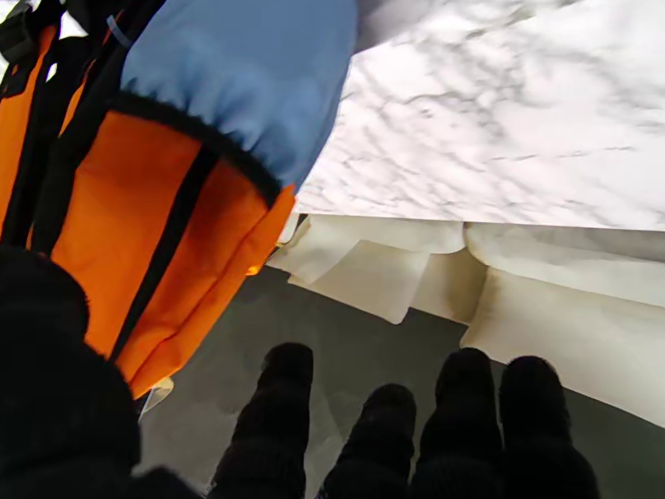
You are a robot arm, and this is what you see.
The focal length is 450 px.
Operator: The blue pocket near column 244, row 48: less than 40 cm from camera? True or false?
Robot: true
Operator: Would point column 268, row 296 be farther from the viewpoint than point column 625, row 160? True or false?
Robot: true
Operator: Depth ordering question: point column 201, row 376 in front of point column 218, row 160 relative to the camera? True or false?
Robot: false
Operator: which is nearer, point column 365, row 150 or point column 271, row 261
Reply in plain English.
Robot: It looks like point column 365, row 150 is nearer.
Operator: how far away is point column 339, row 231 from the camera in this shot
Reply in plain English.
Robot: I'd estimate 99.8 cm.
